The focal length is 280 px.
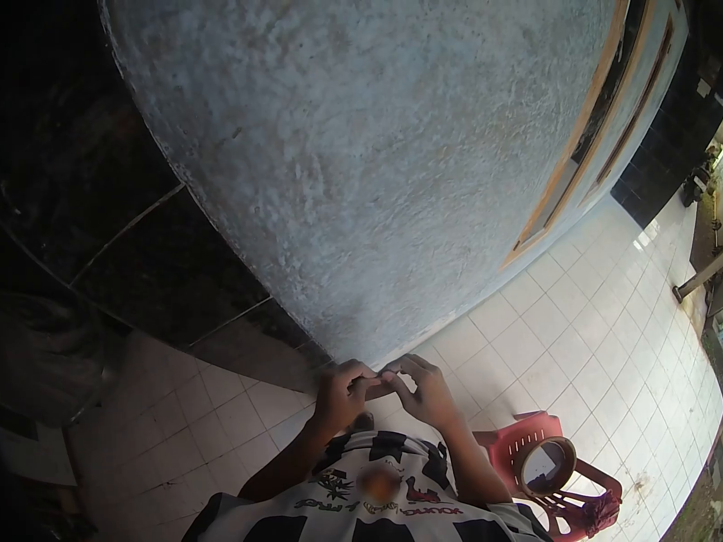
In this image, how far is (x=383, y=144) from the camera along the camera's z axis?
31.8 cm

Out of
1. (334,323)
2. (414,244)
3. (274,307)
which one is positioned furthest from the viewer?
(334,323)

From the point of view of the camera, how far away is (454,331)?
163.9cm

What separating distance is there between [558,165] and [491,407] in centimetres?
137.8

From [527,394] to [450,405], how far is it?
4.741 feet

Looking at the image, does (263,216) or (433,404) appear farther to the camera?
(433,404)

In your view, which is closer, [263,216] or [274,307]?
[263,216]

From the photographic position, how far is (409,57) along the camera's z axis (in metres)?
0.23

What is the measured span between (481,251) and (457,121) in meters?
0.60

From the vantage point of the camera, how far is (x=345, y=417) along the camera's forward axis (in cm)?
38.8

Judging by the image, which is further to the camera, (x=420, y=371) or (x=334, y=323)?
(x=334, y=323)

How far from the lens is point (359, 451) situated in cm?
42.9

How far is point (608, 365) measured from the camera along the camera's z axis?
4.405 feet

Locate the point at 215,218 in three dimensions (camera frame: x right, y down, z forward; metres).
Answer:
(-0.157, -0.056, 0.266)

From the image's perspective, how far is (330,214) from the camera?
36.9 centimetres

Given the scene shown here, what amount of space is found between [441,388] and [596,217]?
9.407 feet

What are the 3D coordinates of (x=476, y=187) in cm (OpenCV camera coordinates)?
(23.3, -17.4, 52.1)

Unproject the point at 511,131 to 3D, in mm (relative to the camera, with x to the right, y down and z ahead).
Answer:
(278, -269, 423)

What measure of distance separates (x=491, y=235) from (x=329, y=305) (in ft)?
1.82

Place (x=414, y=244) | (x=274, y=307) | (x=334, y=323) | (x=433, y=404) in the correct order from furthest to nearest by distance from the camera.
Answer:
(x=334, y=323), (x=414, y=244), (x=274, y=307), (x=433, y=404)

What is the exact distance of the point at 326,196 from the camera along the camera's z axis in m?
0.34

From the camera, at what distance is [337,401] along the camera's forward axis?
39.5 cm

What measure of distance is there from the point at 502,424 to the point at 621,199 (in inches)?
113.94
